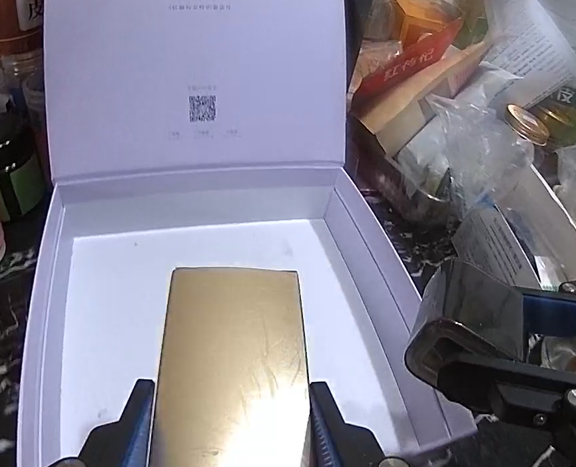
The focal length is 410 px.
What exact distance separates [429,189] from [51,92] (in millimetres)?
310

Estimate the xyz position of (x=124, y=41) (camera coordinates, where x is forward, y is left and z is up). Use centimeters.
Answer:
(24.8, 10.8, 13.9)

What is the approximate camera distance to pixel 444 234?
38.6cm

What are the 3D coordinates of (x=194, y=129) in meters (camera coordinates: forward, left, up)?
(0.282, 0.065, 0.076)

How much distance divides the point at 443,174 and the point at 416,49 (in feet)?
0.379

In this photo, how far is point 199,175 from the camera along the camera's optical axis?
0.964 ft

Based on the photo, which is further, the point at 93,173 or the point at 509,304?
the point at 93,173

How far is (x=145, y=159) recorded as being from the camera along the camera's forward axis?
0.276 meters

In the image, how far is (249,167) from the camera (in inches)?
11.93

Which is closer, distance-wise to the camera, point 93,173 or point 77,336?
point 77,336

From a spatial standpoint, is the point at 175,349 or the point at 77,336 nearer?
the point at 175,349

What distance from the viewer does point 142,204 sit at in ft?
0.969

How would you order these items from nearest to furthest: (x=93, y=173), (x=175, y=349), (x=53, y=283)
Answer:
(x=175, y=349)
(x=53, y=283)
(x=93, y=173)

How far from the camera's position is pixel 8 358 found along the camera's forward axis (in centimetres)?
21.3

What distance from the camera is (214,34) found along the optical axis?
0.267 m

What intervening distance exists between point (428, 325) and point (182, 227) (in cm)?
23.9

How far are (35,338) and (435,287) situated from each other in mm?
195

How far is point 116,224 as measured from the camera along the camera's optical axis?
29.9cm

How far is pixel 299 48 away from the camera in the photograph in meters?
0.288

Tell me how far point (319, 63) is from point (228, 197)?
128 millimetres

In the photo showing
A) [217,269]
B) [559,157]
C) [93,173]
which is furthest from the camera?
[559,157]

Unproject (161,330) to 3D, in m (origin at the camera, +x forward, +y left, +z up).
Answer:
(0.250, 0.082, -0.063)

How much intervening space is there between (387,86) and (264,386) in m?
0.325
